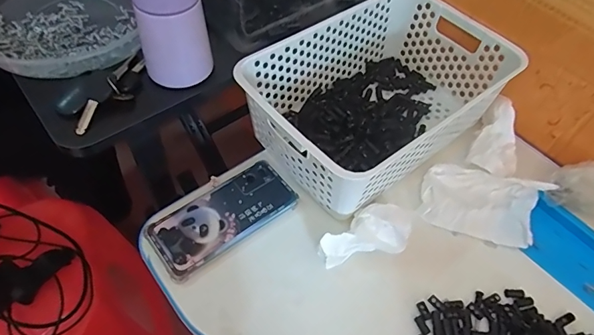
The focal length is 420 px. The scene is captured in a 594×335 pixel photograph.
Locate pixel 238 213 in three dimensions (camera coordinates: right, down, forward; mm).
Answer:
(-67, 53, 487)

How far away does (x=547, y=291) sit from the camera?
18.00 inches

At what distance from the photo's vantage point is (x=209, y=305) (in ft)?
1.43

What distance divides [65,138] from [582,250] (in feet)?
1.97

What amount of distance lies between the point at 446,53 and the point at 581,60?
17.3 centimetres

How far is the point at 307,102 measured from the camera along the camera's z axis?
0.61 metres

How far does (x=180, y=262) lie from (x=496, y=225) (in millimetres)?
362

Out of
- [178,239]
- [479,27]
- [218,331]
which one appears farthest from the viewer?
[479,27]

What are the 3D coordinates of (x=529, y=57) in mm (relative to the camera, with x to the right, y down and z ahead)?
(295, -139, 538)

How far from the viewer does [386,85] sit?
64.3 centimetres

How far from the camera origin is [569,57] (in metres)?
0.50

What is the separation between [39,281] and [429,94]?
0.63 meters

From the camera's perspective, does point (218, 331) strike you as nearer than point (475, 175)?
Yes

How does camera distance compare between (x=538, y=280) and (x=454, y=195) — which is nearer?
(x=538, y=280)

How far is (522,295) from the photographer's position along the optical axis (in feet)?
1.48

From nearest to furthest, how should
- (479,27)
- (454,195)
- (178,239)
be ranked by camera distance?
(178,239) < (454,195) < (479,27)

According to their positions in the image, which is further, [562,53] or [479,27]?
[479,27]

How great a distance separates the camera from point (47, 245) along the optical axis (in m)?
0.66

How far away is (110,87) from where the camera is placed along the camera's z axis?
1.482 ft

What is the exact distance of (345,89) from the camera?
62.0 cm

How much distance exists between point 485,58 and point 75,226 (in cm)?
71.7

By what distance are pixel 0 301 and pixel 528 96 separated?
768 mm

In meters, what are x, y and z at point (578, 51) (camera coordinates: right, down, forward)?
(0.327, -0.134, 0.493)
